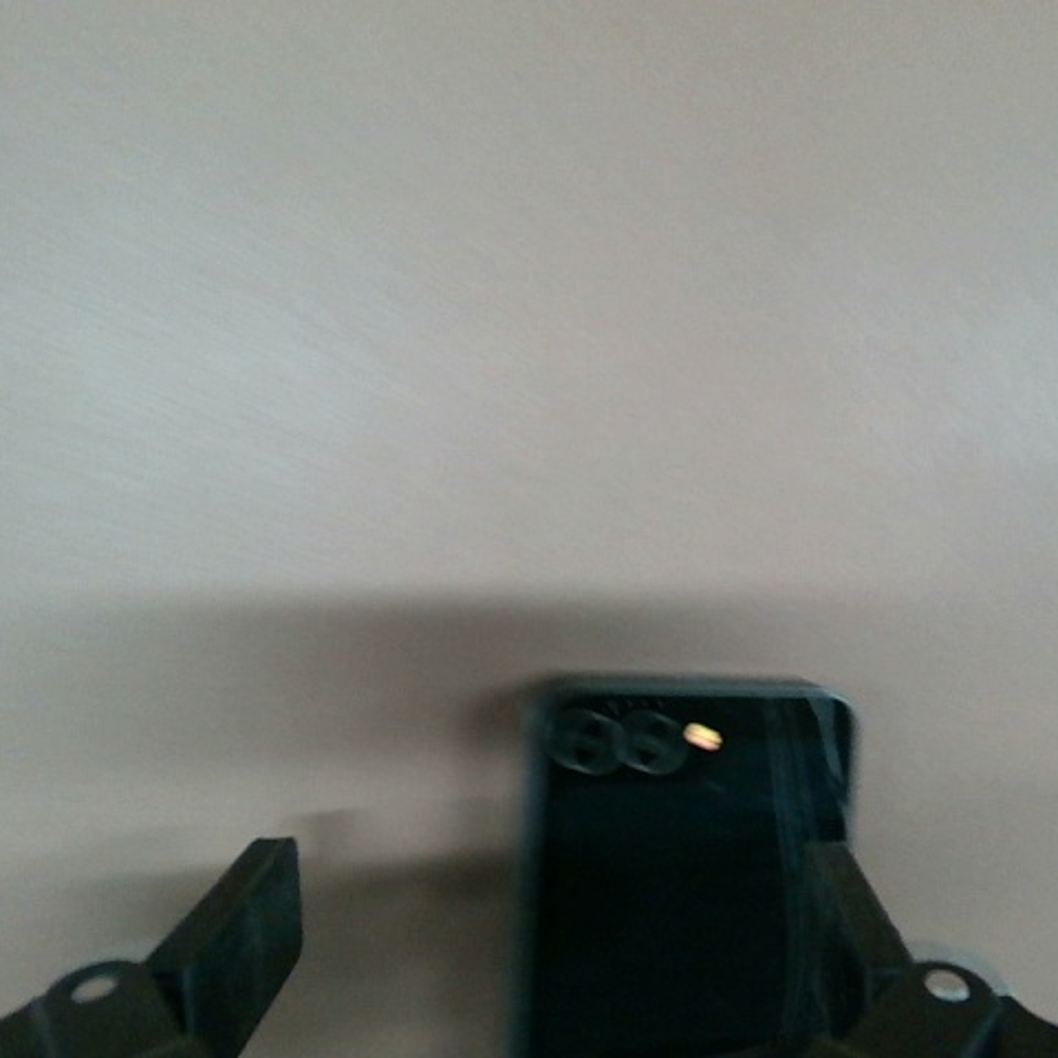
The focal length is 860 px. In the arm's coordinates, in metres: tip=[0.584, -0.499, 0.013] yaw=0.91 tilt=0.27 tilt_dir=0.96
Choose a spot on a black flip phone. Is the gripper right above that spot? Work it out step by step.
Black flip phone: pixel (677, 862)
Going straight down, the gripper lands at: (552, 861)
Error right in the image ≈ 0.023 m
Error up in the image ≈ -0.001 m
Image right, in the arm's axes = (cos(yaw), sin(yaw)) = (cos(0.91), sin(0.91)) = (0.614, 0.790)
Image up, in the arm's axes = (-sin(yaw), cos(yaw)) = (-0.790, 0.614)
Move = error right × image right + error up × image up = 0.023 × (0.614, 0.790) + (-0.001) × (-0.790, 0.614) = (0.015, 0.018) m
New position = tip + move = (0.584, -0.499) + (0.015, 0.018) = (0.599, -0.481) m
Length of the move = √(0.015² + 0.018²) = 0.023 m
Lined up (within 0.02 m)? 0.023 ≥ 0.02, so no
